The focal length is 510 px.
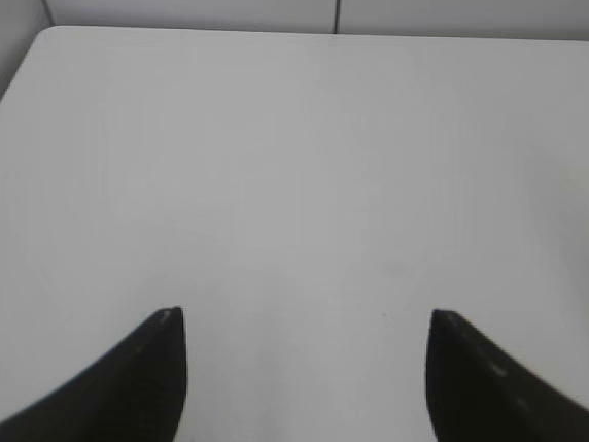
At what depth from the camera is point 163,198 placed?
45.9cm

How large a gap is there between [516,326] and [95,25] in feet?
2.019

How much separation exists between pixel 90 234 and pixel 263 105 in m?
0.231

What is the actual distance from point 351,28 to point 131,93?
0.305 metres

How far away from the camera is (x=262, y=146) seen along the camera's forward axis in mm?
510

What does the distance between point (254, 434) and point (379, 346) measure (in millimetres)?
106

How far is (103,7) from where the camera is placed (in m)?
0.650

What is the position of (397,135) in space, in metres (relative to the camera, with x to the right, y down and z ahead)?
(0.108, -0.089, 0.526)

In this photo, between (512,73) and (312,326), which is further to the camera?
(512,73)

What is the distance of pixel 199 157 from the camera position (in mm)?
497

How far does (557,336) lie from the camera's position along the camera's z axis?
37.9 cm

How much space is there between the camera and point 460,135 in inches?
20.82

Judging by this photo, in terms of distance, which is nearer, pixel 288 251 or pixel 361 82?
pixel 288 251

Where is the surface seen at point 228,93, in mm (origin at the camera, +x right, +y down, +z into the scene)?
(-74, -143, 567)

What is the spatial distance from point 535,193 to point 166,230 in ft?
1.113

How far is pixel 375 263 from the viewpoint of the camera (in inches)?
16.48

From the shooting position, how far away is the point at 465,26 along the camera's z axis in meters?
0.674

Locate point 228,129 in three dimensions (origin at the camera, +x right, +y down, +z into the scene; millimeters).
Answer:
(-69, -95, 525)

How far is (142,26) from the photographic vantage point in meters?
0.671

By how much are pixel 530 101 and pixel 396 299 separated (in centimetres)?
32.0

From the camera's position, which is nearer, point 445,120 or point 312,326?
point 312,326
